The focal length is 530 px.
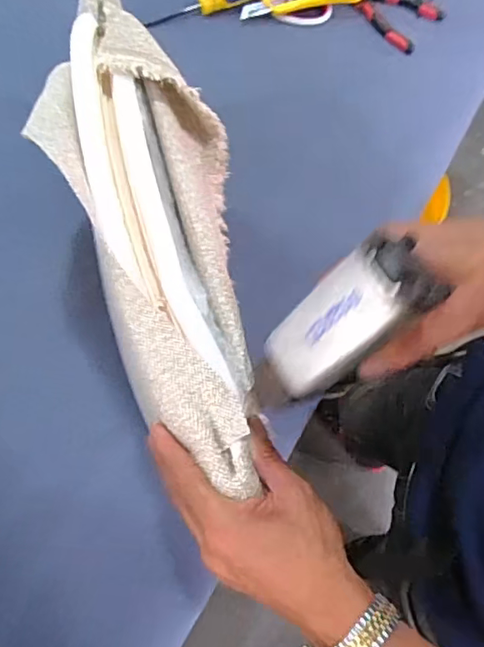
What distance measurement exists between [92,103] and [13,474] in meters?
0.344

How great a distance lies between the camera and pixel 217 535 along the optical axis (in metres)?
0.313

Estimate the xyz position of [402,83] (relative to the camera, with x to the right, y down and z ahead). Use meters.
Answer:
(0.220, -0.328, 0.731)

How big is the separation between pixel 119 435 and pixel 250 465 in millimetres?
225

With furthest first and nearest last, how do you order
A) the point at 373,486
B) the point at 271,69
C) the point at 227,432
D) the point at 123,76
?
the point at 373,486 > the point at 271,69 > the point at 123,76 > the point at 227,432

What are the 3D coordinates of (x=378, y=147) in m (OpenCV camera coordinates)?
(0.187, -0.240, 0.730)

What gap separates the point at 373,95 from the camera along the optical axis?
72.7 cm

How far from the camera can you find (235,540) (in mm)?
307

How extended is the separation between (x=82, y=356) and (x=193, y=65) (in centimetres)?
42.6

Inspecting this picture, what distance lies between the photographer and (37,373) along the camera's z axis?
543 millimetres

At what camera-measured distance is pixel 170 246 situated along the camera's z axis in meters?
0.380

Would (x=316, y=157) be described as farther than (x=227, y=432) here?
Yes

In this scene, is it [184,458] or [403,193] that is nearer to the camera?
[184,458]

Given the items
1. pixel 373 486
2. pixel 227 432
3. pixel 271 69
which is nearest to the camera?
pixel 227 432

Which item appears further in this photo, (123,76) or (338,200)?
(338,200)

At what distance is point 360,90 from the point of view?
0.726m

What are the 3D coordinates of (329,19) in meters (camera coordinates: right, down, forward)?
(0.117, -0.408, 0.717)

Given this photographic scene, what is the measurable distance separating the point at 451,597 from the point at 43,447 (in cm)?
37.7

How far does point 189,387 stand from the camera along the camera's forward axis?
33.8 centimetres

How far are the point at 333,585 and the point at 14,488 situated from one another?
33.5cm

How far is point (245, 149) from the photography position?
0.719 m

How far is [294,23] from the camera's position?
71.5cm

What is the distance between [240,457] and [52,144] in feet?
0.821
